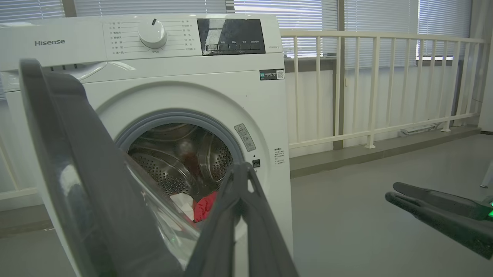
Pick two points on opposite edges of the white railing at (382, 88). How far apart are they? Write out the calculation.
Real span ≈ 79.8 cm
Edge pixels: (382, 32), (382, 132)
Span in pixels = 132 − 32 = 100 px
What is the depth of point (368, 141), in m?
1.584
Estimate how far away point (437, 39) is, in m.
1.540
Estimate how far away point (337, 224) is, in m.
0.859
